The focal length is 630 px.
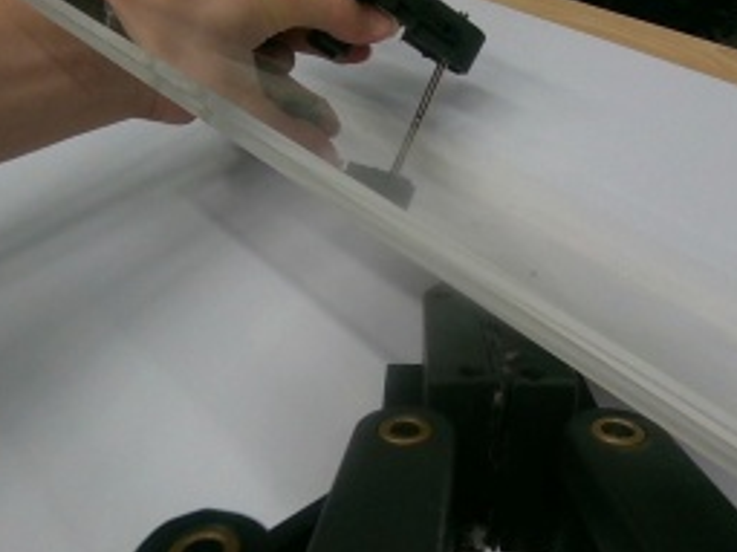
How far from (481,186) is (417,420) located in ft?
0.911

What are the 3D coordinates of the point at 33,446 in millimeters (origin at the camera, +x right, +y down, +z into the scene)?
(-131, 67, 253)

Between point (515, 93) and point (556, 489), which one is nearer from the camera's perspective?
point (556, 489)

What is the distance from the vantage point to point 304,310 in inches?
11.33

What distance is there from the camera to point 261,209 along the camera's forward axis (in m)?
0.342

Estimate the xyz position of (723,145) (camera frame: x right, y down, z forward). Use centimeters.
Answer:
(20.0, -7.3, 34.2)

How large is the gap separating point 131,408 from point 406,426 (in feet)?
0.703

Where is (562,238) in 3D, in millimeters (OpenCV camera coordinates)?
(96, -18, 304)

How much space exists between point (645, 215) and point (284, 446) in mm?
209

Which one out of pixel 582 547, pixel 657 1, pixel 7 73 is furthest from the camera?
pixel 657 1

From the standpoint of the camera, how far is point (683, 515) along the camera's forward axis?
5.6 cm

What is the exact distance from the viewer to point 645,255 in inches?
11.43

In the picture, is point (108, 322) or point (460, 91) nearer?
point (108, 322)

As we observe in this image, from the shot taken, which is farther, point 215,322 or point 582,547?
point 215,322

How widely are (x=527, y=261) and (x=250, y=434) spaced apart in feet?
0.486

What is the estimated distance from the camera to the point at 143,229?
34.0 centimetres

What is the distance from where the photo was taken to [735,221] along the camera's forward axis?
300 millimetres

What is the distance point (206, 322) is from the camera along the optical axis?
289mm

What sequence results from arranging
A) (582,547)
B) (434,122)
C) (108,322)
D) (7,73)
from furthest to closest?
1. (434,122)
2. (108,322)
3. (7,73)
4. (582,547)

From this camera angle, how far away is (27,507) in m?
0.235

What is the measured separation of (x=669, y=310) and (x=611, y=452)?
0.226m

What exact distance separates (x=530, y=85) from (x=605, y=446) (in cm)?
37.8

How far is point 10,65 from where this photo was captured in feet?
0.829
